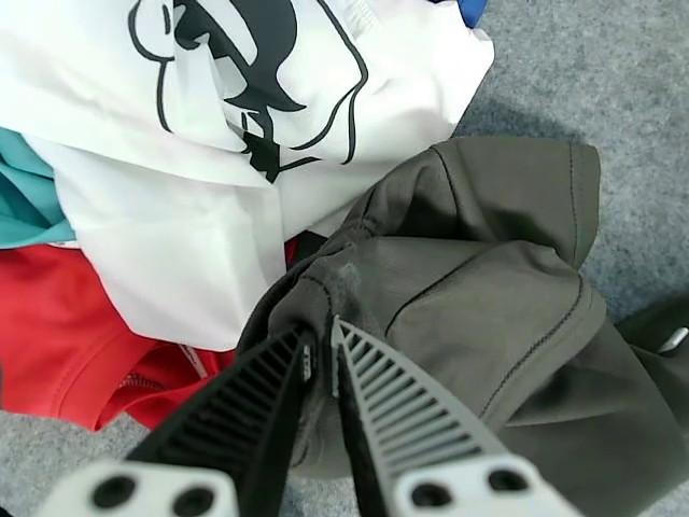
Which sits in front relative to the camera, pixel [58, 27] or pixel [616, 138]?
Pixel [58, 27].
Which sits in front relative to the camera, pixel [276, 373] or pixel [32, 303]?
Pixel [276, 373].
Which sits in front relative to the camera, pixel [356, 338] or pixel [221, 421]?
Pixel [221, 421].
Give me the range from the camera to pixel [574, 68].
25.2 centimetres.
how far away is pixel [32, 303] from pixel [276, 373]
16.1 centimetres.
